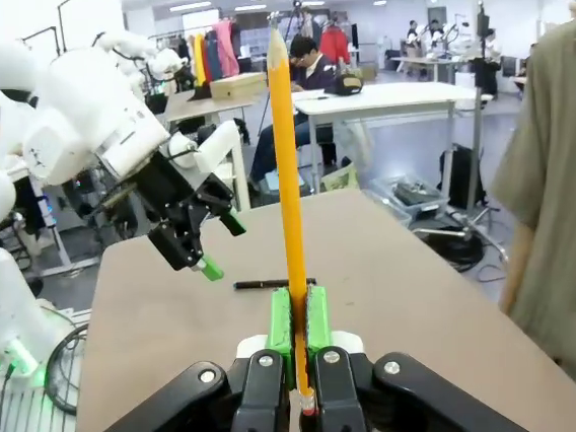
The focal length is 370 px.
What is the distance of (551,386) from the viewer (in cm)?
32.2

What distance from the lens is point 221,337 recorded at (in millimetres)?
477

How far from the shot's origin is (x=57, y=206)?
95.92 inches

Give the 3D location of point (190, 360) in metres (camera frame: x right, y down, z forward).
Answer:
(-0.128, 0.187, 0.443)

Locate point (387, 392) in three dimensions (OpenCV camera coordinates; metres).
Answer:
(0.026, 0.046, 0.086)

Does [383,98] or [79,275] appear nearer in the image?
[383,98]

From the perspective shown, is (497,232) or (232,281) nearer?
(232,281)

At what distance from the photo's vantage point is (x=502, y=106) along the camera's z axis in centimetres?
478.0

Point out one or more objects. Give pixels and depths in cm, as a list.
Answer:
- pencil (287, 180): 12.5 cm

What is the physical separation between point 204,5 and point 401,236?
4.71 m

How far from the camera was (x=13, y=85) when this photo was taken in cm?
42.0

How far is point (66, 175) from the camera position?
401 millimetres

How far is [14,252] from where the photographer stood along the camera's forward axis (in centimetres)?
210.5

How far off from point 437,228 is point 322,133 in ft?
3.62

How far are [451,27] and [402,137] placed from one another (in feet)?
8.01

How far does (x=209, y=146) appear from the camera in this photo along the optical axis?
1.211 feet

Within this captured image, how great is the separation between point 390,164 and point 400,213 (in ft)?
3.70

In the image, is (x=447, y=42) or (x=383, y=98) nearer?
(x=383, y=98)
